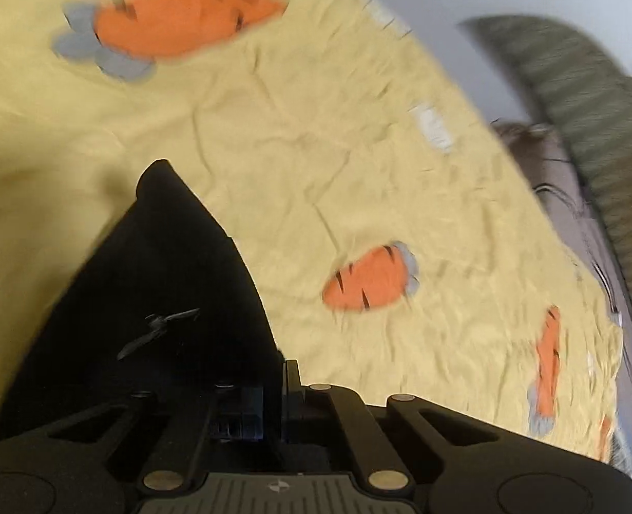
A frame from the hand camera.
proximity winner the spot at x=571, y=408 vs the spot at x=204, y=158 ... The spot at x=204, y=158.
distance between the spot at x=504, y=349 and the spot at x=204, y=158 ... 35.3 cm.
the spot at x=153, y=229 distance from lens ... 17.4 cm.
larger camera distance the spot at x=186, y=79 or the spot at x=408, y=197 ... The spot at x=408, y=197.
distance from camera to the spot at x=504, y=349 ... 37.5 cm.
